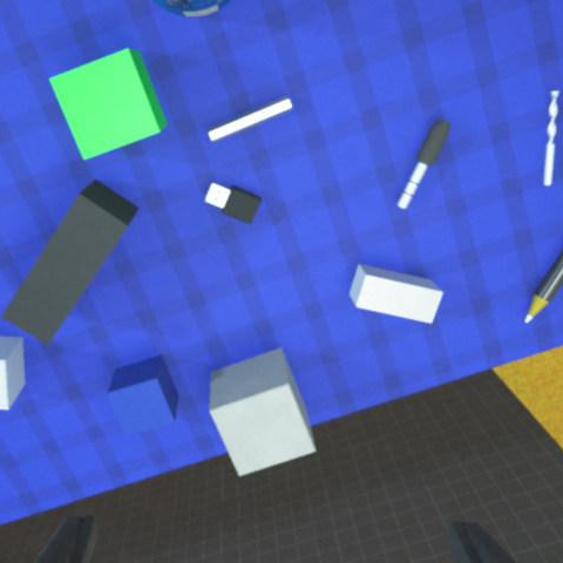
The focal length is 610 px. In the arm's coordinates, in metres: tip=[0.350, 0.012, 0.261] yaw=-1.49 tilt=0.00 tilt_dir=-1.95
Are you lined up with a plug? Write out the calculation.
Plug: at (235, 202)
Going straight down, the gripper lands at: (240, 207)
Offset right in the image ≈ -0.003 m
Offset up in the image ≈ 0.003 m
Image right, in the arm's axes = (cos(yaw), sin(yaw)) = (cos(-1.49), sin(-1.49)) = (0.081, -0.997)
Image up, in the arm's axes = (-sin(yaw), cos(yaw)) = (0.997, 0.081)
Move = offset right × image right + offset up × image up = -0.003 × (0.081, -0.997) + 0.003 × (0.997, 0.081) = (0.003, 0.003) m
New position = tip + move = (0.350, 0.012) + (0.003, 0.003) = (0.353, 0.015) m
Distance to move = √(0.003² + 0.003²) = 0.004 m
Lined up (within 0.02 m)? 0.004 < 0.02, so yes
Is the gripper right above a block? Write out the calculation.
Block: at (109, 102)
Going straight down, the gripper lands at: (240, 207)
Offset right in the image ≈ -0.071 m
Offset up in the image ≈ 0.063 m
Image right, in the arm's axes = (cos(yaw), sin(yaw)) = (cos(-1.49), sin(-1.49)) = (0.081, -0.997)
Image up, in the arm's axes = (-sin(yaw), cos(yaw)) = (0.997, 0.081)
Move = offset right × image right + offset up × image up = -0.071 × (0.081, -0.997) + 0.063 × (0.997, 0.081) = (0.057, 0.076) m
New position = tip + move = (0.350, 0.012) + (0.057, 0.076) = (0.407, 0.088) m
Distance to move = √(0.057² + 0.076²) = 0.095 m
Lined up (within 0.02 m)? 0.095 ≥ 0.02, so no
